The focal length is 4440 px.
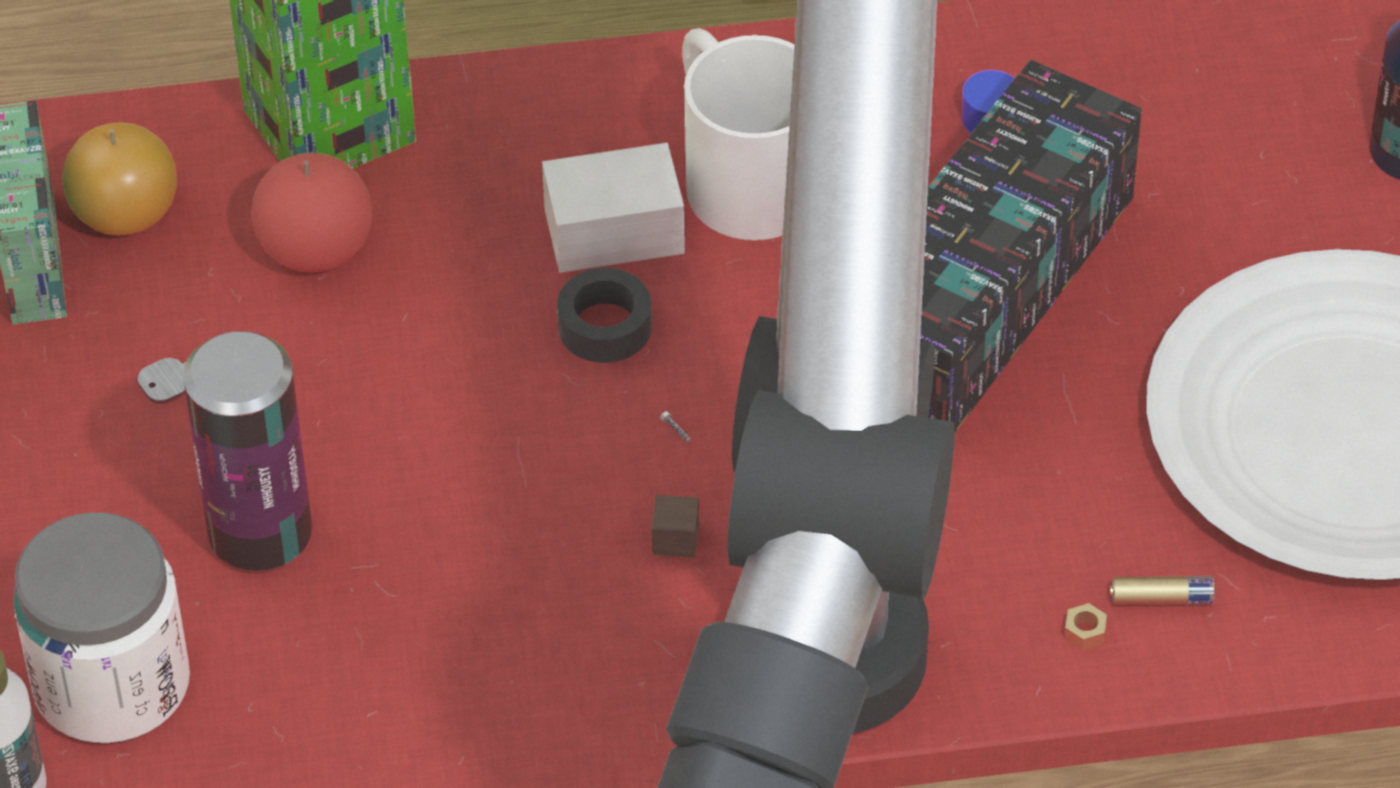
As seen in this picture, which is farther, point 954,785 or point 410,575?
point 954,785

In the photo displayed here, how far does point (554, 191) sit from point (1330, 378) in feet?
1.376

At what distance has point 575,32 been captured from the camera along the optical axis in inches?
136.94

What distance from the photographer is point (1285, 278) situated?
7.661 ft

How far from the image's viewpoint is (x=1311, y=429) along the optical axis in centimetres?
228.8

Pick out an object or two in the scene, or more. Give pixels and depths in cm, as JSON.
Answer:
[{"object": "nut", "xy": [1087, 617], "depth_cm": 221.2}, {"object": "box", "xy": [1018, 223], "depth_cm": 228.7}]

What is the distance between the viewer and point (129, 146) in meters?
2.352

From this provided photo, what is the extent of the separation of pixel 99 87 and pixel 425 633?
132.3 cm

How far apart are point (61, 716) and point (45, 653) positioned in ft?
0.168

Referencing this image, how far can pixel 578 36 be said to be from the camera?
3.476 meters

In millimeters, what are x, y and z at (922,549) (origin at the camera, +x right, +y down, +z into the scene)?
(90, 63, 1789)

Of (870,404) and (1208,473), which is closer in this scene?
(870,404)

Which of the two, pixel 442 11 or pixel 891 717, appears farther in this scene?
pixel 442 11

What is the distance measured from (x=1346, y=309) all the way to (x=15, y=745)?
733mm

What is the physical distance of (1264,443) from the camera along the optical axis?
7.488ft

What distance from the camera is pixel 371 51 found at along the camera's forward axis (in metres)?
2.355

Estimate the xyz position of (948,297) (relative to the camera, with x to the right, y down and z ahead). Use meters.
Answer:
(0.126, -0.049, 2.256)

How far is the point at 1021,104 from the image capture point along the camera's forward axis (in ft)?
7.678
